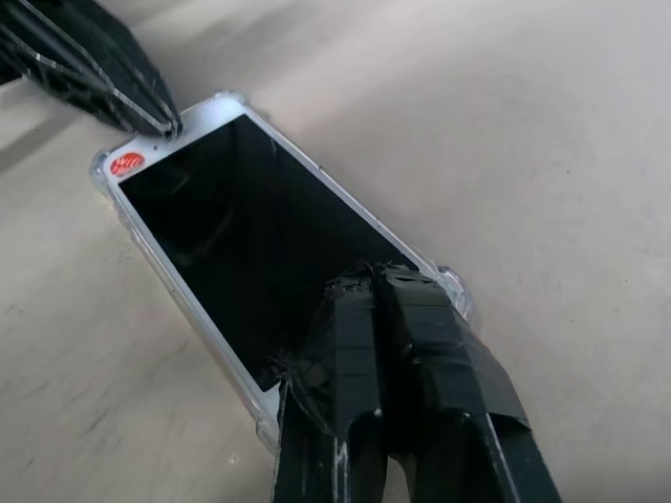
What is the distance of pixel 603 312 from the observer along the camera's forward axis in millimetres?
106

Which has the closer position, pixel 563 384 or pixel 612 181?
pixel 563 384

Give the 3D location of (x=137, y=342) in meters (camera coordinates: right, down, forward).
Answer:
(-0.050, 0.024, 0.108)

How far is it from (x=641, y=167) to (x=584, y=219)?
31mm

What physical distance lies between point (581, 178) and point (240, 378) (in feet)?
0.390

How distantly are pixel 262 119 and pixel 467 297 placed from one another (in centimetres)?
9.1

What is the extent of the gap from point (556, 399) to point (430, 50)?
0.454 feet

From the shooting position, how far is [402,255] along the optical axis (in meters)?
0.111

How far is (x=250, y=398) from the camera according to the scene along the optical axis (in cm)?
9.4

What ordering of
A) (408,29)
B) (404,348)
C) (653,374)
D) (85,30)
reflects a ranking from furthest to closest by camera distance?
(408,29) > (85,30) > (653,374) > (404,348)

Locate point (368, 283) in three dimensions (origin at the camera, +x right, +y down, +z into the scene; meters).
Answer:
(0.008, 0.007, 0.090)

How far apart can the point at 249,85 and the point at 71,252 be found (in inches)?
3.43

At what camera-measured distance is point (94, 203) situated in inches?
5.21

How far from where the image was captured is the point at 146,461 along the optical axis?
9.2cm

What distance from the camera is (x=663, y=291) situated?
107 millimetres

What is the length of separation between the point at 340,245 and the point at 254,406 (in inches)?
1.76

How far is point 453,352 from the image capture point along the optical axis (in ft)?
0.201

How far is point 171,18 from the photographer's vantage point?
186 mm

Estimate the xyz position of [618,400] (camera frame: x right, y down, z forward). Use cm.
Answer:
(6.6, 3.4, 9.4)

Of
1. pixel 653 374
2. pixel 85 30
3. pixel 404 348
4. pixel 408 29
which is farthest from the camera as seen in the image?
pixel 408 29

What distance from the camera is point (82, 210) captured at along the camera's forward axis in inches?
5.19

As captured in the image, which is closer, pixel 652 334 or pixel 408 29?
pixel 652 334

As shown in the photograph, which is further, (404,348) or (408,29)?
(408,29)
